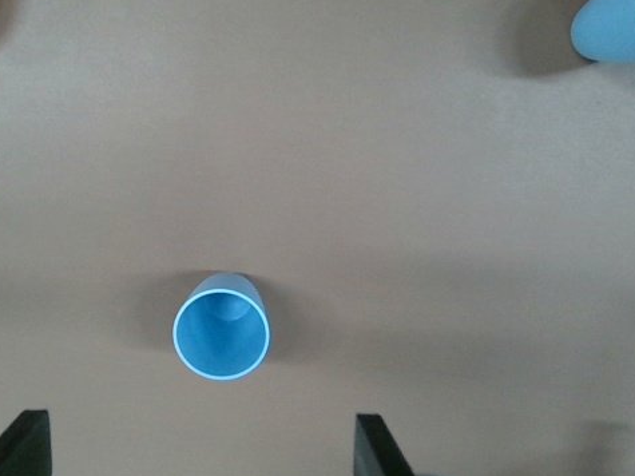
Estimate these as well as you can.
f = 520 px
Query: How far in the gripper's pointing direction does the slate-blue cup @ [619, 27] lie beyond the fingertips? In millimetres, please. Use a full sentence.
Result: The fingertips would draw level with the slate-blue cup @ [619, 27] after a forward move of 253 millimetres.
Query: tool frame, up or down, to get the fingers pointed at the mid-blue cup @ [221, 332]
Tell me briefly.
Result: Shift down.
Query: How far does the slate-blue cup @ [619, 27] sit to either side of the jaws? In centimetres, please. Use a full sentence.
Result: Lining my fingers up with the slate-blue cup @ [619, 27] takes a sideways move of 30.5 centimetres right.
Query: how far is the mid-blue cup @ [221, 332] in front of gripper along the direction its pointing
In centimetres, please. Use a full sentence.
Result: Along the gripper's pointing direction, the mid-blue cup @ [221, 332] lies ahead of the fingertips by 33.8 centimetres.
